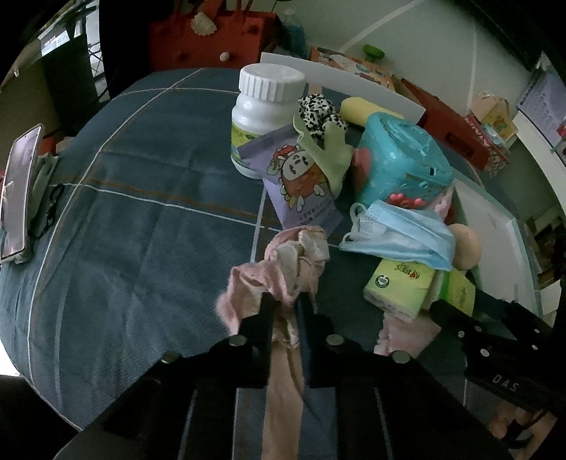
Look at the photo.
The surface at (260, 364) and the surface at (461, 300) sit about 18 centimeters from each other.
Measured from the camera, the farther of the surface at (298, 369) and the surface at (345, 200) is the surface at (345, 200).
The surface at (286, 352) and the surface at (135, 139) differ in depth, and the closer of them is the surface at (286, 352).
As far as I can tell, the surface at (443, 369) is 14 centimeters from the camera.
